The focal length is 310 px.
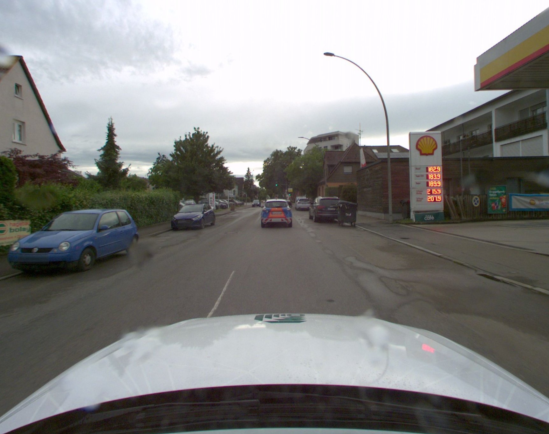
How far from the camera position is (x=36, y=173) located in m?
13.1

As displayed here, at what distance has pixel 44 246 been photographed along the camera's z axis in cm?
698

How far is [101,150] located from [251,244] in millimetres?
13395

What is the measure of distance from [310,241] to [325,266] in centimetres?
438

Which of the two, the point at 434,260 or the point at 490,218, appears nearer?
the point at 434,260

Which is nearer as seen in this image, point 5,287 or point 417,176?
point 5,287

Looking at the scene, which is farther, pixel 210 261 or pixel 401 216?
pixel 401 216

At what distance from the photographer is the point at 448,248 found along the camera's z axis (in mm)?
9378

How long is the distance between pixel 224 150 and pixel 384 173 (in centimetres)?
1738

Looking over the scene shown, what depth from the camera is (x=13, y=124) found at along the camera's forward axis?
1896 cm

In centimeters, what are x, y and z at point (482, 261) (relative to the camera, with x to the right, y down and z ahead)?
(502, 104, 752)

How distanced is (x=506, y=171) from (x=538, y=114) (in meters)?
5.14

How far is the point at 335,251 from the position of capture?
9111 millimetres

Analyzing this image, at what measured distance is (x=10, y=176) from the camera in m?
9.32

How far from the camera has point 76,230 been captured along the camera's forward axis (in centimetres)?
769

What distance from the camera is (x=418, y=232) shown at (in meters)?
13.4

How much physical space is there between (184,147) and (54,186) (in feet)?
65.1

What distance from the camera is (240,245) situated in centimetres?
1056

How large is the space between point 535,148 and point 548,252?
18300mm

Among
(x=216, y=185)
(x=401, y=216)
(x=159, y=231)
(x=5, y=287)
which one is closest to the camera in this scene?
(x=5, y=287)

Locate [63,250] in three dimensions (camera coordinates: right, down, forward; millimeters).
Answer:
(-4800, 741, 7079)

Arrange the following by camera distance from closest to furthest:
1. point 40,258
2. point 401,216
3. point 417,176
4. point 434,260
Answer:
point 40,258, point 434,260, point 417,176, point 401,216

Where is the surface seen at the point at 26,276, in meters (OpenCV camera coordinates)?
(-5.64, 1.32, 7.12)
